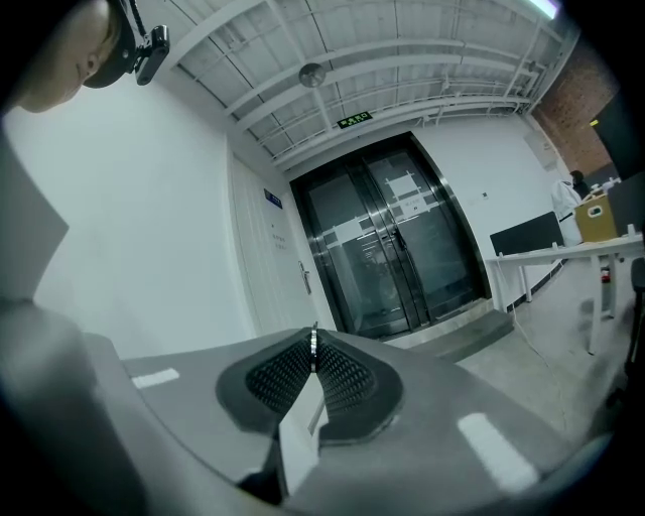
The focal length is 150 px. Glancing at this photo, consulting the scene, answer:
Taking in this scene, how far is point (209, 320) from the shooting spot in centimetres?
44.4

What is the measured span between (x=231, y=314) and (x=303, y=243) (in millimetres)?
1171

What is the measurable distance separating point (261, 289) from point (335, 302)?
108.9cm

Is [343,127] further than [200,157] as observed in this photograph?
Yes

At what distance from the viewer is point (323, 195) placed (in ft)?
6.308

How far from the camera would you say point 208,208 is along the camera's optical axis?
599mm

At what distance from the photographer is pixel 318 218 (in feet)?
6.264

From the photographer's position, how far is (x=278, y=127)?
4.291 ft

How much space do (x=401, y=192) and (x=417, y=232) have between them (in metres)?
0.513

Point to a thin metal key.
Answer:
(314,341)

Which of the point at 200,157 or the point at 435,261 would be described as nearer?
the point at 200,157

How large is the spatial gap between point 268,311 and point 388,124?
227.9 centimetres

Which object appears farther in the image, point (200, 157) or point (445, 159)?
point (445, 159)

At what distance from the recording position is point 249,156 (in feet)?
3.671

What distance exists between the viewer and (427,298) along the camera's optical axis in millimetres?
1462

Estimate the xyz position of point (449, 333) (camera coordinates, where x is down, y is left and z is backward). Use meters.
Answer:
(0.875, -1.439, -1.283)

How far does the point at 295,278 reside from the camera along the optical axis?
4.109 feet

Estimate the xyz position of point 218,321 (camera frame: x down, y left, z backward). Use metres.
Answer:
(0.251, 0.381, -0.477)
